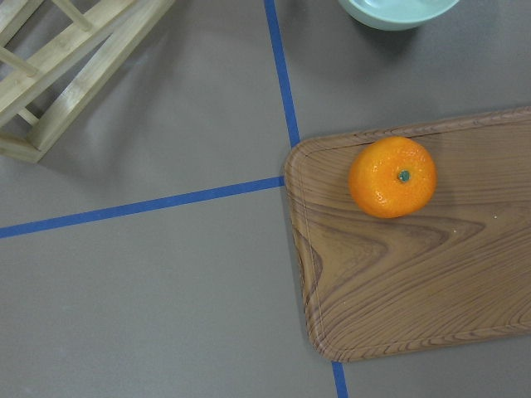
What's the minimum gripper opening that fits around the orange located at <392, 176>? Roughly is fine. about 0.07 m
